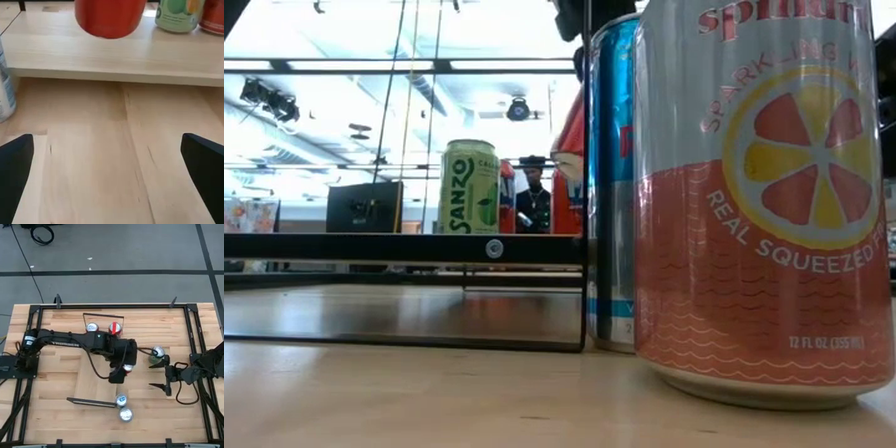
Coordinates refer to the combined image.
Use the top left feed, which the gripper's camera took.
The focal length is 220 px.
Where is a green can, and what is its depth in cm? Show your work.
Pixel: (179, 5)
Edge pixels: (157, 7), (199, 7)
Apparent span = 199 - 157 = 42 px
True span: about 5.9 cm
Depth = focal length * true span / apparent span = 220 * 5.9 / 42 = 30.9 cm
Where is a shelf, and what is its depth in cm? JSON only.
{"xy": [145, 58], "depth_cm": 28.1}
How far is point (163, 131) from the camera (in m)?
0.244
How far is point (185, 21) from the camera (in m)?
0.322
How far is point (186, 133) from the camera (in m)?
0.105
